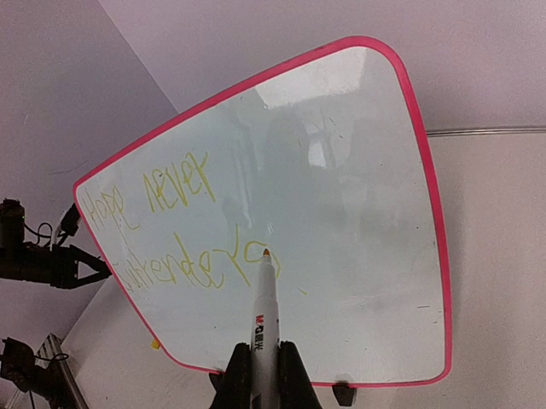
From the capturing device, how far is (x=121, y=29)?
0.697m

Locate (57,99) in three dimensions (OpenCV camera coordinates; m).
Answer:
(-0.546, -0.277, 0.601)

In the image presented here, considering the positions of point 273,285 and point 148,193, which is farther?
point 148,193

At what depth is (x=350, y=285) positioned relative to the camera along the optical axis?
194mm

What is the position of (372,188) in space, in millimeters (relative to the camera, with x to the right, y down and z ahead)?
(59, -9, 158)

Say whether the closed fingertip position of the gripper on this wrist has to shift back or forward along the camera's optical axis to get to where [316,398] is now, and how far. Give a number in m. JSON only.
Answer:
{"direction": "back", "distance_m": 0.026}

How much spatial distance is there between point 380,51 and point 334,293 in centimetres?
16.0

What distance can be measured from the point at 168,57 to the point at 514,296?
88.5 centimetres

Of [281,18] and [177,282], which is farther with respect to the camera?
[281,18]

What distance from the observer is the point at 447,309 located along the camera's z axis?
6.72 inches

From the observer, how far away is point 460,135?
1.430 feet

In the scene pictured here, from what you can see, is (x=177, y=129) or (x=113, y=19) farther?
(x=113, y=19)

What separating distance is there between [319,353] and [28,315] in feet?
2.453

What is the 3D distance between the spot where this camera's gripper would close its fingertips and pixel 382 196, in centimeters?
10.6

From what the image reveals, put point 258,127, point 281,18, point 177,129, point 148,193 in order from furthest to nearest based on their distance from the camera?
point 281,18 → point 148,193 → point 177,129 → point 258,127

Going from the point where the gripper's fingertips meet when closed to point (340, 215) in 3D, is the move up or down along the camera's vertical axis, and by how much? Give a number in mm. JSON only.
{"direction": "up", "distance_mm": 45}

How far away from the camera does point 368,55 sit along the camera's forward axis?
12.7 cm

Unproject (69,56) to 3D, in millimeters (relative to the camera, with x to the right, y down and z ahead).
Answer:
(-536, -404, 605)

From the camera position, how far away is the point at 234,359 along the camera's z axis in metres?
0.080

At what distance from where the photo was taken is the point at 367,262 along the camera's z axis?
0.594ft

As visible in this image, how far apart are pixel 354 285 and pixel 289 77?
14.1 centimetres

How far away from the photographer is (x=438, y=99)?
18.33 inches

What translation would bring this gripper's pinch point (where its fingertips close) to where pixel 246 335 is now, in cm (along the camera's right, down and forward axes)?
(-2.2, 7.6, 17.3)

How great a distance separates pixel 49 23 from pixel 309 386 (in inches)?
36.93

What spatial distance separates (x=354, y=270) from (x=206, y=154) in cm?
12.6

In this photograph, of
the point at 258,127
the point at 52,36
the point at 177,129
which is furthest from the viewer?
the point at 52,36

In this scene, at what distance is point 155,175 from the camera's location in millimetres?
219
